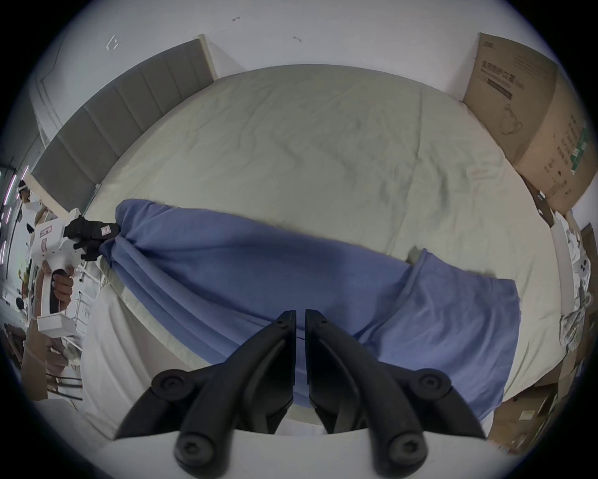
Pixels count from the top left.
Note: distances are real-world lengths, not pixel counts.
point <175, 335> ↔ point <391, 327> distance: 23.4 cm.
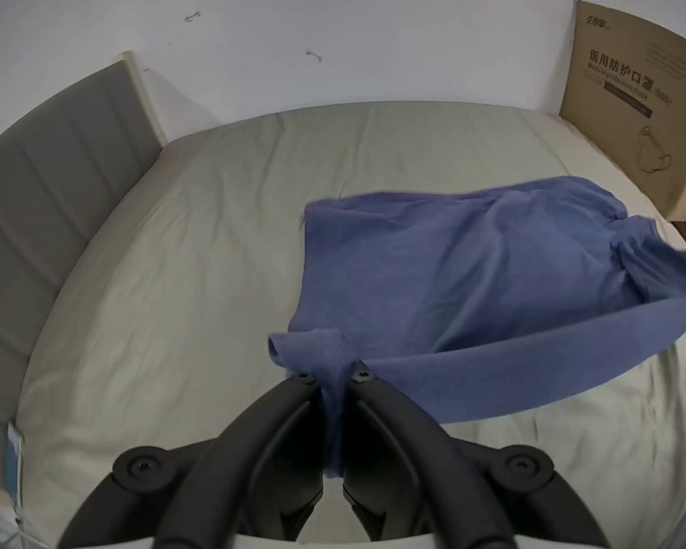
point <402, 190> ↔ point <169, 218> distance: 43.1 cm.
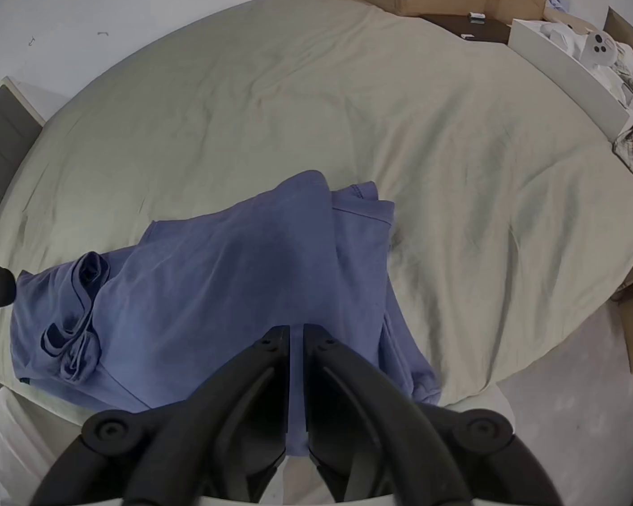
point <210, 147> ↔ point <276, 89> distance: 11.7 cm.
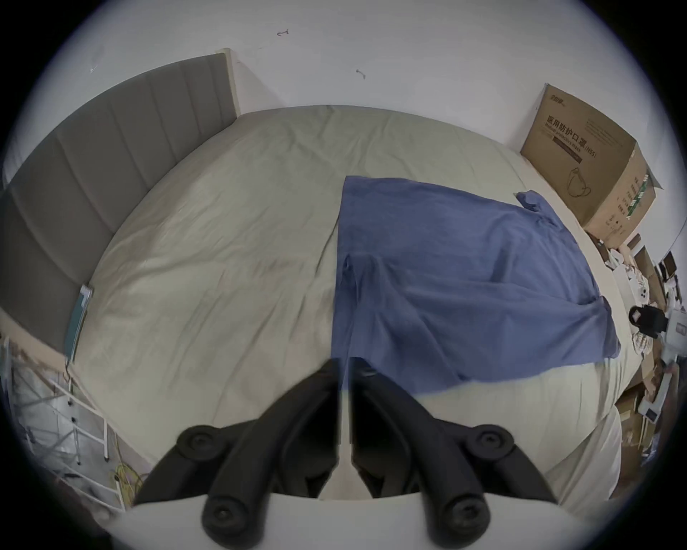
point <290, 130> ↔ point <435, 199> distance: 46.5 cm.
